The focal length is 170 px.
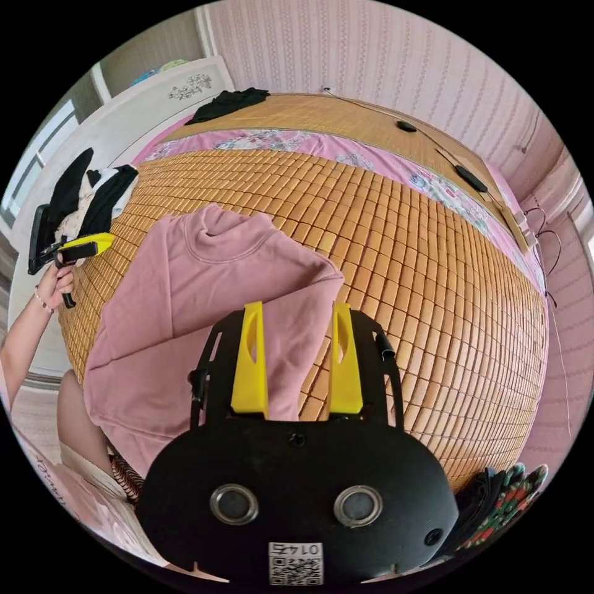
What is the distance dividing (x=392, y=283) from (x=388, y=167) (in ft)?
1.07

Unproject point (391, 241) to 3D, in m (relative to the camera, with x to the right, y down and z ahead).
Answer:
(0.150, -0.100, 0.245)

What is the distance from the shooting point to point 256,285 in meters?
0.23

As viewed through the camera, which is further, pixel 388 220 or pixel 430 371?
pixel 388 220

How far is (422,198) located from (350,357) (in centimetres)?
40.5

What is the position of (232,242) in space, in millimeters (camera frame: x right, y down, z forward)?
(-97, -91, 240)

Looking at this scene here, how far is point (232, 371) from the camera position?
7.1cm

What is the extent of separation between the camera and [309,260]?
0.22 meters

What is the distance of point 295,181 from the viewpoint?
295 mm

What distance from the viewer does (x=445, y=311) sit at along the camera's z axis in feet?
0.69

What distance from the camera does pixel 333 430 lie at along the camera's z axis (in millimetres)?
46

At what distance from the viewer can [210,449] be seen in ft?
0.13

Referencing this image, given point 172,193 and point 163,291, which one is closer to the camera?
point 163,291

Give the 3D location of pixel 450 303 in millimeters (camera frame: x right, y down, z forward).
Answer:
(241, 0, 212)

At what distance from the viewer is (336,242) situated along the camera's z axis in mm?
248

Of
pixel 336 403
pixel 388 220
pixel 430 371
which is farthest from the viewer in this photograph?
pixel 388 220

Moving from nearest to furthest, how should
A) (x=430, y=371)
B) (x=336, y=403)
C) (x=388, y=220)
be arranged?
(x=336, y=403)
(x=430, y=371)
(x=388, y=220)

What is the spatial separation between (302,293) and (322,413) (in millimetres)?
148

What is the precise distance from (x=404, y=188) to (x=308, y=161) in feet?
0.73

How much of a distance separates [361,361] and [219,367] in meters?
0.07

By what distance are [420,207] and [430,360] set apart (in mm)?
293

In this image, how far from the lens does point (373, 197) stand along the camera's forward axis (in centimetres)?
27.5
